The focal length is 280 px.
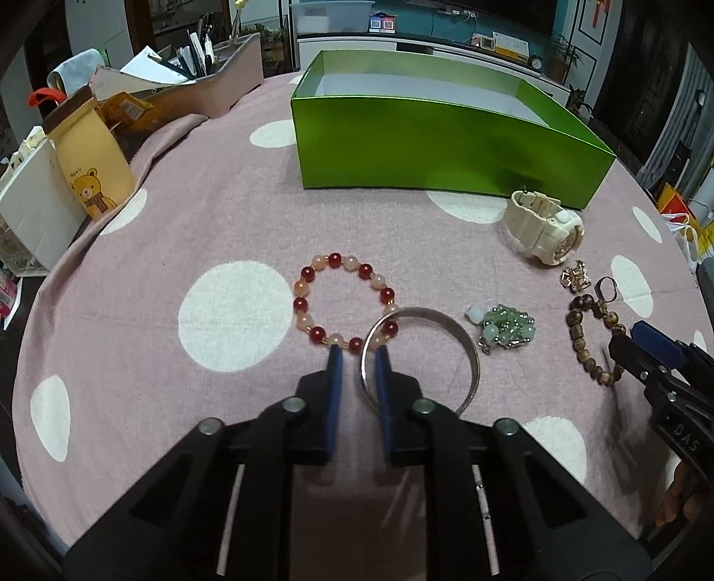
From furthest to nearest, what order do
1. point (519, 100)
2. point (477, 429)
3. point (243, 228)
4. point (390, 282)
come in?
point (519, 100) → point (243, 228) → point (390, 282) → point (477, 429)

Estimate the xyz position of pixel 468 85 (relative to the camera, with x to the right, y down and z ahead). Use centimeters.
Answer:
(14.8, -26.3, 27.2)

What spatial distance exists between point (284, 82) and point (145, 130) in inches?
9.17

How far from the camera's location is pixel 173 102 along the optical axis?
0.246m

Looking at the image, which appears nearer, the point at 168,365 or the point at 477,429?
the point at 477,429

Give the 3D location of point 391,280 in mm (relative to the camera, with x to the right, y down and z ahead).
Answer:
(19, -1, 155)

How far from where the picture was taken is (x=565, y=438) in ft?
0.330

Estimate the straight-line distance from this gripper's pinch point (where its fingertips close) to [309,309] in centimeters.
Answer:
3.5

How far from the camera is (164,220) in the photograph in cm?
18.1

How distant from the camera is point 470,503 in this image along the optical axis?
4.1cm

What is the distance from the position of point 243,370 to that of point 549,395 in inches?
6.51

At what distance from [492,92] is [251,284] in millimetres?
382

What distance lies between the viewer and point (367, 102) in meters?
0.137

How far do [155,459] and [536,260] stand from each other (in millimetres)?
268

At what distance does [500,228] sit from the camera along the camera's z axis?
0.181 metres

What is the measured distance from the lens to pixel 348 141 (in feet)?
0.532

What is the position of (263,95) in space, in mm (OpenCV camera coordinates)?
(-139, -279, 323)

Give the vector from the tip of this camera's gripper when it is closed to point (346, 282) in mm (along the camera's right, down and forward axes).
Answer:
(-6, -35, 22)

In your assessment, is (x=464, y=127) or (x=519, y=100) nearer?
(x=464, y=127)

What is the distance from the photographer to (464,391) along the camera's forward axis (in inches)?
4.74

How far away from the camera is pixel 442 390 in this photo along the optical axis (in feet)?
0.397

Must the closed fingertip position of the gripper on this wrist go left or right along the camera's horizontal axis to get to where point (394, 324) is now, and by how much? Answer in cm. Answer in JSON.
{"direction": "right", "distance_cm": 1.9}

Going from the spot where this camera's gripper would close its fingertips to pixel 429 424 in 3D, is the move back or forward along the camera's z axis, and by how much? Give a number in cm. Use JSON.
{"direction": "back", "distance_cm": 6.0}

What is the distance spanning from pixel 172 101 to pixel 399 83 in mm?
303

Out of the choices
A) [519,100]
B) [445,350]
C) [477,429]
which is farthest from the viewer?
[519,100]

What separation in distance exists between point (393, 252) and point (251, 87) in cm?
40.3

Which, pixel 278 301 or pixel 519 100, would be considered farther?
pixel 519 100
